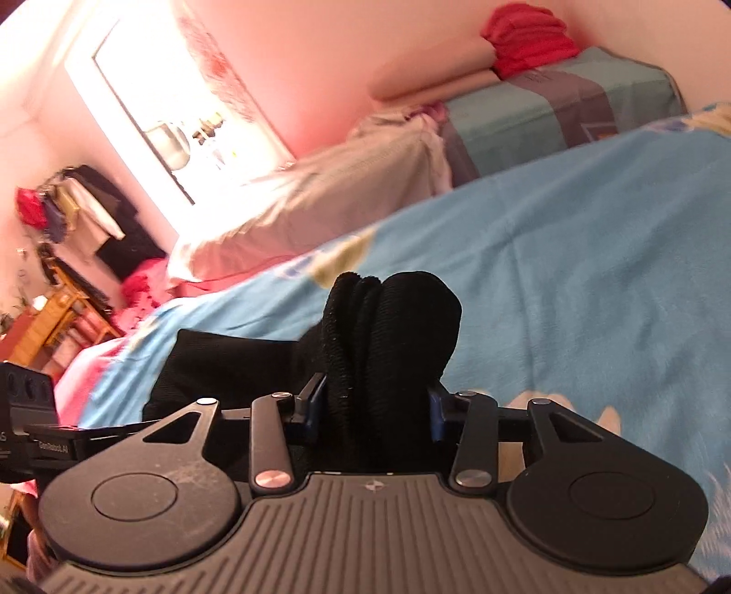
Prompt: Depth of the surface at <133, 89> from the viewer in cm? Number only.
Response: 138.3

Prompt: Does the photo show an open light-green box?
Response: No

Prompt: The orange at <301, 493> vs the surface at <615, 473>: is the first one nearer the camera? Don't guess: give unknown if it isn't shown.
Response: unknown

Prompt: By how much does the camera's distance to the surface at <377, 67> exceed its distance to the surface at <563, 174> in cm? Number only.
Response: 82.3

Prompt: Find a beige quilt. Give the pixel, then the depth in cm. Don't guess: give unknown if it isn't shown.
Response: <343, 182>, 84.6 cm

